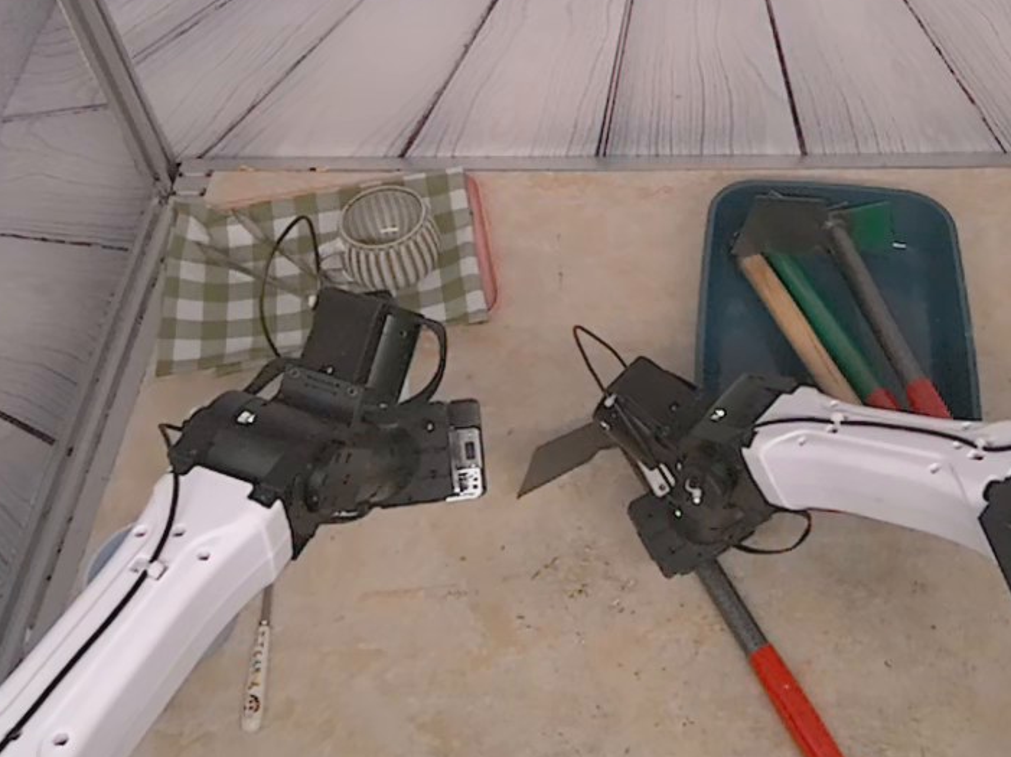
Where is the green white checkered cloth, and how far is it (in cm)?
(243, 268), 112.6 cm
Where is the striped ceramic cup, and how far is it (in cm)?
(390, 241), 106.2 cm
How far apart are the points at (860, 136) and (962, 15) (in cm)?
18.7
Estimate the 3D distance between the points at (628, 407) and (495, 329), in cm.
35.1
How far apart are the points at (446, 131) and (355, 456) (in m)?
0.698
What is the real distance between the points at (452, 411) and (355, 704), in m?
0.293
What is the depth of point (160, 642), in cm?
47.1
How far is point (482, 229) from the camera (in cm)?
116.8
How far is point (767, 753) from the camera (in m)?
0.832
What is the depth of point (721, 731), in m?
0.842
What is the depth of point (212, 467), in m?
0.539
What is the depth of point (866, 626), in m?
0.894
